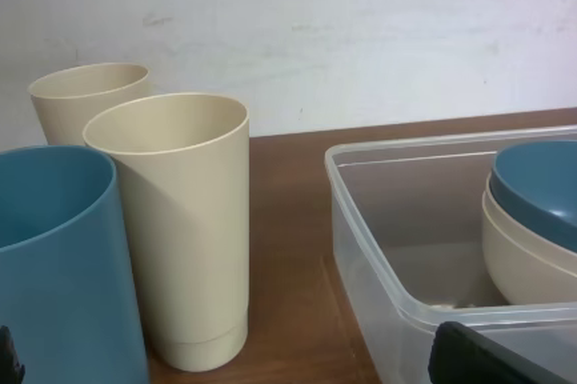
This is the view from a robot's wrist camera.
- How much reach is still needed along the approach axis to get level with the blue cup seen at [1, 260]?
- Looks like 4.9 centimeters.
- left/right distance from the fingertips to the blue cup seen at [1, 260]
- Roughly 7.6 centimeters left for the blue cup seen at [1, 260].
